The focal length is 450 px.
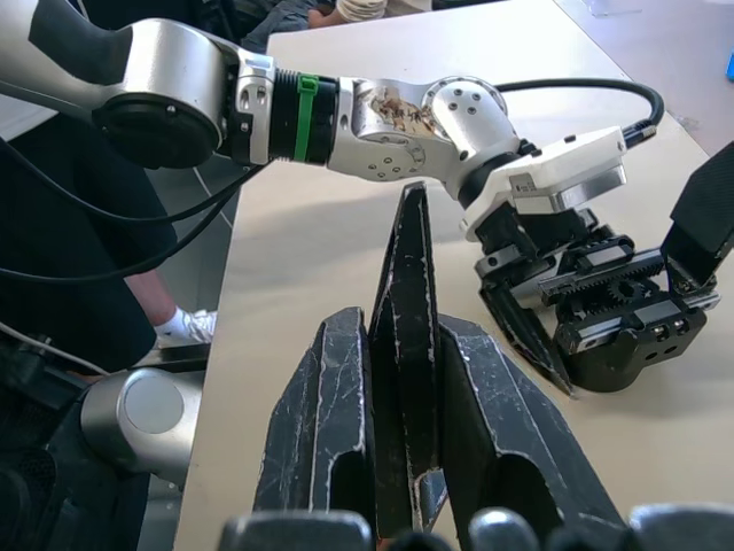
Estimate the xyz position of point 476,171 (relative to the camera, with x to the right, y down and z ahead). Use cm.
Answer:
(6.5, -6.2, 26.5)

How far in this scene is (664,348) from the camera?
0.688 ft

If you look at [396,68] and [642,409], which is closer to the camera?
[642,409]

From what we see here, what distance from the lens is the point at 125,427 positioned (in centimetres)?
37.2

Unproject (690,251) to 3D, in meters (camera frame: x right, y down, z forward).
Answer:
(0.154, -0.011, 0.208)

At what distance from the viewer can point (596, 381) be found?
0.226 metres

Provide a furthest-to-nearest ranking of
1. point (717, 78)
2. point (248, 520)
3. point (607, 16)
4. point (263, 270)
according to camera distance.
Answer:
1. point (607, 16)
2. point (717, 78)
3. point (263, 270)
4. point (248, 520)

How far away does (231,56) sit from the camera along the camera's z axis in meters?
0.260

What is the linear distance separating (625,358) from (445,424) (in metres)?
0.170

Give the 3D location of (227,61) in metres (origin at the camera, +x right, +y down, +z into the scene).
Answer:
(-0.083, -0.126, 0.260)

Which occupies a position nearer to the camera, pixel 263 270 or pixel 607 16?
pixel 263 270

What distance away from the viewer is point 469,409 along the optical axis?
65 mm

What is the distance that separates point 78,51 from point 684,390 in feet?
1.183

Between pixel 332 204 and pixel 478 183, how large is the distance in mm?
142

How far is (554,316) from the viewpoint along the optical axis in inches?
9.80

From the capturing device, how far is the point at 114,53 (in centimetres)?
23.4

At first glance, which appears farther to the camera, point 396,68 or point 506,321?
point 396,68

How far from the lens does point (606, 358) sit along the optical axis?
0.215 m

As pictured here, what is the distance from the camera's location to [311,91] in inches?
10.37

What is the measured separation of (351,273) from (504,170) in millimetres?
133

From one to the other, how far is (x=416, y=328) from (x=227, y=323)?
241mm

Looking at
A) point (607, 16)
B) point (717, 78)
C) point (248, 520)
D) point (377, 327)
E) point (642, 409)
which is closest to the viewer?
point (248, 520)

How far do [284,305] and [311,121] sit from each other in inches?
4.77
